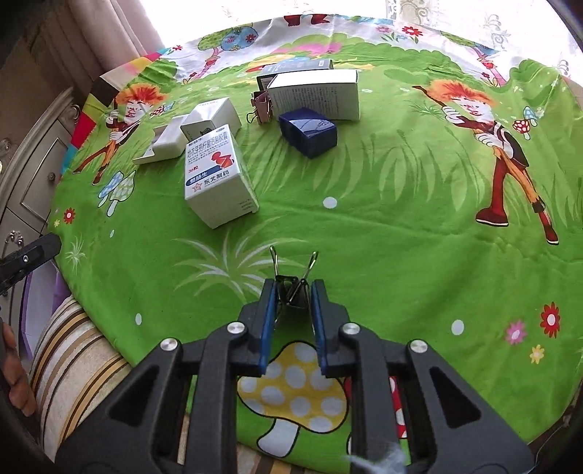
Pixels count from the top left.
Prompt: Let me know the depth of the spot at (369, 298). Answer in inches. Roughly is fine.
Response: Roughly 5 inches.

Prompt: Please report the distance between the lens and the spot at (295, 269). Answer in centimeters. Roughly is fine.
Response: Estimated at 14 centimeters.

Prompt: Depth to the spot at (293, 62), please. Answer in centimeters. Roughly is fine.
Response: Around 21 centimeters.

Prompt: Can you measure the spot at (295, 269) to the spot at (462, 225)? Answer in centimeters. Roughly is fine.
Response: Somewhere around 12 centimeters.

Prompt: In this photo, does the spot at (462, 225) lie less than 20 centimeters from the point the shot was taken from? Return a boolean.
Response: true

